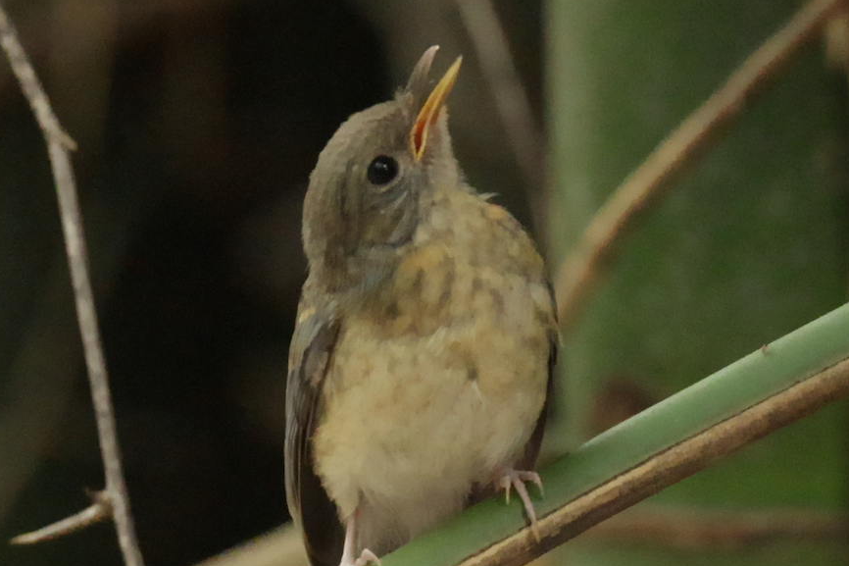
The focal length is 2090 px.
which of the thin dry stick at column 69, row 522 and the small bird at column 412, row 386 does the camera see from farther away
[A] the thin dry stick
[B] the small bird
[B]
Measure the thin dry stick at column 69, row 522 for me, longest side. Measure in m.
0.018 m
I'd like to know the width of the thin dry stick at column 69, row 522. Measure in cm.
0.3 cm
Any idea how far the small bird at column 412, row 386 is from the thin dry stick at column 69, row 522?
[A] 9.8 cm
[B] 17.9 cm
[A]
